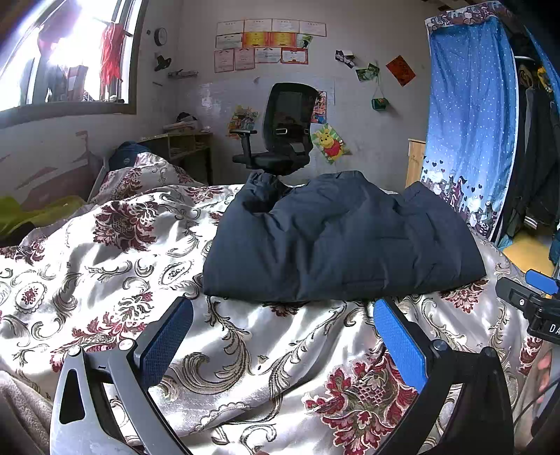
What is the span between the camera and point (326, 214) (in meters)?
0.316

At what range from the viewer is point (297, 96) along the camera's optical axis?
112.5 cm

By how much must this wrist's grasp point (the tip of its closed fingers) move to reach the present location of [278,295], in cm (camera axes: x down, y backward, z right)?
(4.5, -14.4, -0.4)

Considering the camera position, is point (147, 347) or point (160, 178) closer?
point (147, 347)

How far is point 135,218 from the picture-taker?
399 mm

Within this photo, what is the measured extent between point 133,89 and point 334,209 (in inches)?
61.52

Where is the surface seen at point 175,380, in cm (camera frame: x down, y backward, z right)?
(13.7, -15.1, -10.0)

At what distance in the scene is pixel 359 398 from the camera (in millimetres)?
151

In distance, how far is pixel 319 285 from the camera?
0.882ft

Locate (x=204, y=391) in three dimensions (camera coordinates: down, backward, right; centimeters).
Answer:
(14.4, -15.0, -7.0)

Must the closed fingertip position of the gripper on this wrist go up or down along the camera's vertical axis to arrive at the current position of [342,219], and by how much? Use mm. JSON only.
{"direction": "up", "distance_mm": 59}

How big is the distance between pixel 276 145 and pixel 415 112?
75.72 inches

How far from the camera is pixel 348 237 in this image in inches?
11.32

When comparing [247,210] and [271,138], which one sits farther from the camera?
[271,138]

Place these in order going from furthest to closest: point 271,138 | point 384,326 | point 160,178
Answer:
point 271,138
point 160,178
point 384,326

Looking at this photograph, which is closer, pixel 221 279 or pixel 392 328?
pixel 392 328

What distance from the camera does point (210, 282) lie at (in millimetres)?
274

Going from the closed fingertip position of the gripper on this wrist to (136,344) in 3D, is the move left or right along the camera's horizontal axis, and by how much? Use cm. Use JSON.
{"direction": "left", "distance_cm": 5.7}

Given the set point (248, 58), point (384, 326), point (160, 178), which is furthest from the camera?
point (248, 58)

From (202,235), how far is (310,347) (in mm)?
342

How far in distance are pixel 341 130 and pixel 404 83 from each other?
3.477 feet

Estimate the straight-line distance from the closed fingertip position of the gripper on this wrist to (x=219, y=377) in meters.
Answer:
0.126

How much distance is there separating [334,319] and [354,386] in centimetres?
9.4

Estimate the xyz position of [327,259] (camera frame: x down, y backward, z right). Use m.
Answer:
(0.032, -0.277, 0.061)

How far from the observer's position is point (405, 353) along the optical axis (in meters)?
0.066

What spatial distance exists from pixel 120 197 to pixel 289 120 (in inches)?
41.05

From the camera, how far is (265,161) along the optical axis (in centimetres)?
127.6
